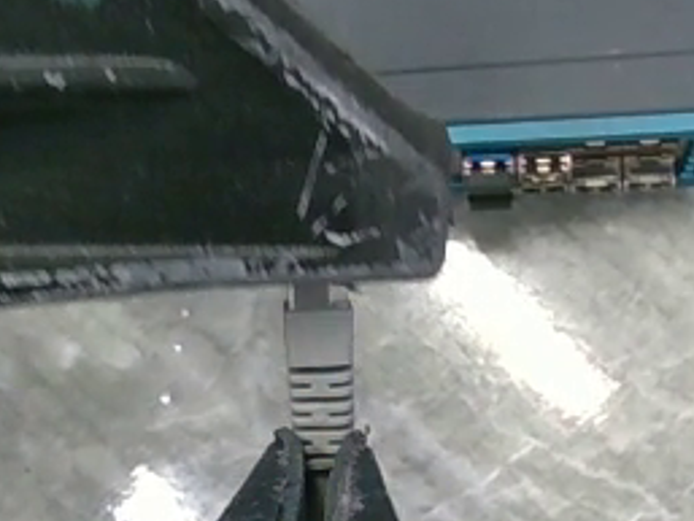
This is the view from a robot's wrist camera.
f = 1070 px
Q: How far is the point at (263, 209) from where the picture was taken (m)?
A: Approx. 0.124 meters.
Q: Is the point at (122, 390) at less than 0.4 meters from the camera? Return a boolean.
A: True
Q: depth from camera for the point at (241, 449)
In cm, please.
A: Approx. 30.6 centimeters.
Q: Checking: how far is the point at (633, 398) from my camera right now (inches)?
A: Approx. 11.5 inches.
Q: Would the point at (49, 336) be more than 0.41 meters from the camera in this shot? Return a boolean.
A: False
